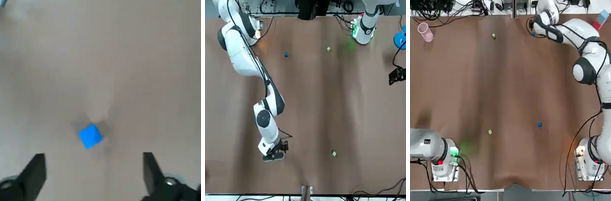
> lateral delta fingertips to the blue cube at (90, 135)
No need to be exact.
10 millimetres left
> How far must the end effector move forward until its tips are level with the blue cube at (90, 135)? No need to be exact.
65 millimetres
